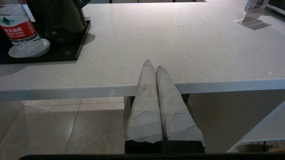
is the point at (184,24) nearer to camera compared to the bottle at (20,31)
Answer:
No
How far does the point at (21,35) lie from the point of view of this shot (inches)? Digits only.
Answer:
13.6
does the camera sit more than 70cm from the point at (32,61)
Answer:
No
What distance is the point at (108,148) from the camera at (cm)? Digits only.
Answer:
106.5
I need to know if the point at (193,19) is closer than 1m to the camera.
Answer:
Yes
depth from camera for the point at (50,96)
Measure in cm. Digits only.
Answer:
32.0
